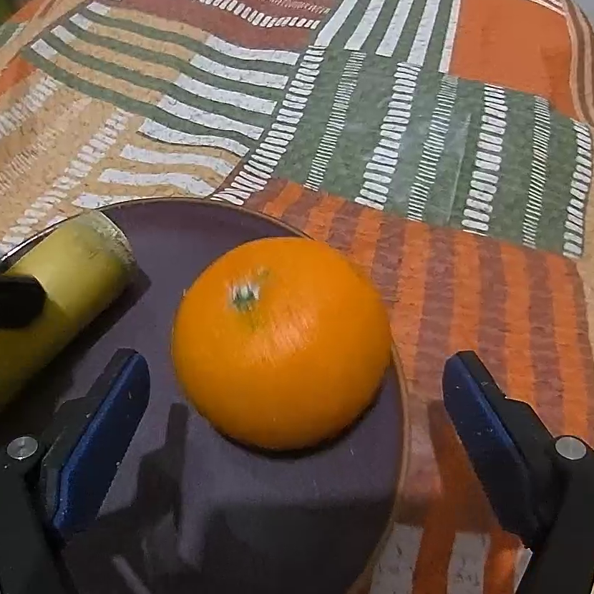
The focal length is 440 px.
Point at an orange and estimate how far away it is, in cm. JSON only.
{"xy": [280, 338], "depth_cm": 10.9}
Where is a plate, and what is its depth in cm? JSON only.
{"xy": [217, 554], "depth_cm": 10.5}
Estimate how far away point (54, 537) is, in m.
0.054
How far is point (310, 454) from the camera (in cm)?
12.6
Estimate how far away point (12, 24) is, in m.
0.364
